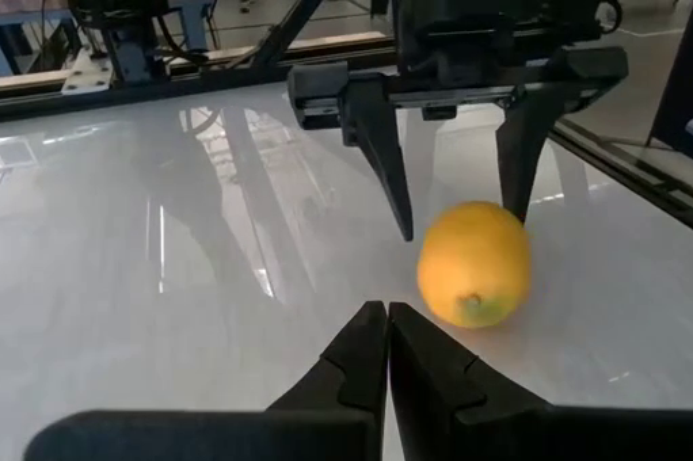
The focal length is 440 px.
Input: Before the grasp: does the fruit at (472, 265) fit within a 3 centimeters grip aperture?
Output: no
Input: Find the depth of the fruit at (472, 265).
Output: 198 millimeters
